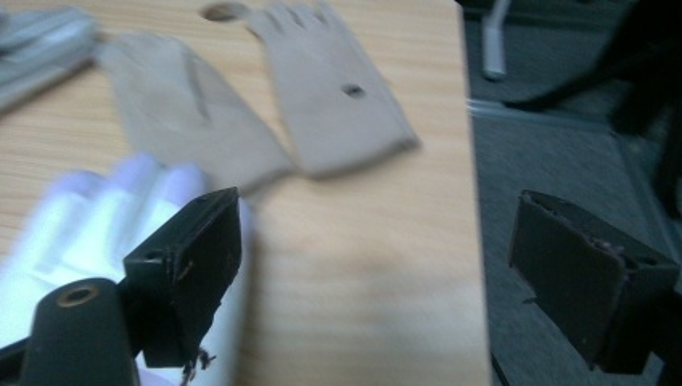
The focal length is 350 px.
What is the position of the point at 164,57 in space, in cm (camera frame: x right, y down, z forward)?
(-13.7, -10.6, 27.1)

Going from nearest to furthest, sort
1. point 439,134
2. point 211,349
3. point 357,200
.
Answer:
1. point 211,349
2. point 357,200
3. point 439,134

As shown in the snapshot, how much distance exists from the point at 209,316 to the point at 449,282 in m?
0.14

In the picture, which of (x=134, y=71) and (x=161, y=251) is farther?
(x=134, y=71)

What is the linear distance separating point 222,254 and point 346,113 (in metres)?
0.18

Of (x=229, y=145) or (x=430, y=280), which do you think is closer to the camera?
(x=430, y=280)

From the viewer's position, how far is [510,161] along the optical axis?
1.01 m

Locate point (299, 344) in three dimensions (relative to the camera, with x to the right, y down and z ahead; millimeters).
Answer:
(-19, 71, 163)

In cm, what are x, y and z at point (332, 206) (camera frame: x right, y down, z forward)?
(-0.5, 0.9, 21.3)

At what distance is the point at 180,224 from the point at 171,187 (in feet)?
0.40

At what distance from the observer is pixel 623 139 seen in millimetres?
1087

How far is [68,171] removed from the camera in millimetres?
231

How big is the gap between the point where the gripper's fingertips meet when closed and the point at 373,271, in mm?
83

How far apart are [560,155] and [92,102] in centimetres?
114.3

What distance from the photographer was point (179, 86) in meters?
0.25

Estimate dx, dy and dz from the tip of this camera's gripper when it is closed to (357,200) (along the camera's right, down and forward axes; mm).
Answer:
(2, -2, 104)

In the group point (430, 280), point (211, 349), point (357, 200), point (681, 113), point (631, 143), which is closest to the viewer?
point (211, 349)

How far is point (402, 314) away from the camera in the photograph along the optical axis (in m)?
0.17

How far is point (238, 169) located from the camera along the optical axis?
0.715 ft

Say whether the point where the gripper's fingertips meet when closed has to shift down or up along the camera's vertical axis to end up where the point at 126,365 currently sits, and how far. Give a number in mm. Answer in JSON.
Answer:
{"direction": "down", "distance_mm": 16}

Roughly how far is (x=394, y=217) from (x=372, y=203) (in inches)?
0.66

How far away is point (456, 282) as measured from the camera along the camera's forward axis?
184 millimetres

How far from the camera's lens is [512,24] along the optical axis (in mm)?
1560

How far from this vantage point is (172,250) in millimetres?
64

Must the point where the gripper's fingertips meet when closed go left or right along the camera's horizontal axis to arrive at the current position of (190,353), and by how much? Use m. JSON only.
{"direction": "left", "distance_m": 0.038}

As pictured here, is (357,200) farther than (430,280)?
Yes

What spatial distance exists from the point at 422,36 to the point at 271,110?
0.18m
